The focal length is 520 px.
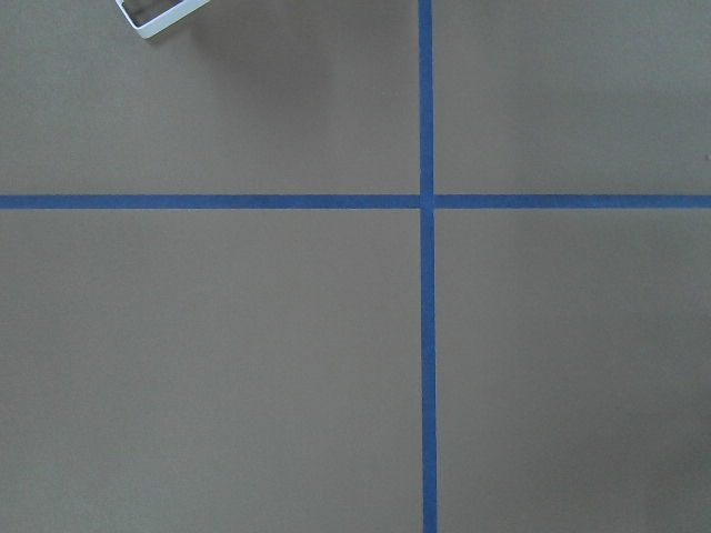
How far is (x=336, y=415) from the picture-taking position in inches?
14.43

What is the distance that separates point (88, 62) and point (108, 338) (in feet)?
0.654

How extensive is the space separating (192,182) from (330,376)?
0.170 m

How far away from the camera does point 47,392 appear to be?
0.365 meters

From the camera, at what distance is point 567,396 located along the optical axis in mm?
369

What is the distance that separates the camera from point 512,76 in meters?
0.375

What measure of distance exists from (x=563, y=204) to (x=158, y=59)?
311mm

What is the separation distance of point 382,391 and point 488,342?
83 mm

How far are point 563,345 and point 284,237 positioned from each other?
214 mm

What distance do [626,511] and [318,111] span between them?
36.2 centimetres

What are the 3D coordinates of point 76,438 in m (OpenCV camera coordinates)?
(-0.198, 0.119, 0.365)

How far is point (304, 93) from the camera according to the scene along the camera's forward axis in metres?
0.373

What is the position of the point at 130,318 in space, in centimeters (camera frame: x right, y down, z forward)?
(-16.0, 3.5, 36.7)

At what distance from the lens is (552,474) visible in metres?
0.367

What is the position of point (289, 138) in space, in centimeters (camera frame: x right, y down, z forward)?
(-4.8, -9.5, 37.2)

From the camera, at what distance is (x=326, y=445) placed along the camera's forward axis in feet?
1.201

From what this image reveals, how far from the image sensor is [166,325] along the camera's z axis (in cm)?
36.7

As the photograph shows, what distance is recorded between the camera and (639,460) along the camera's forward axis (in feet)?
1.208
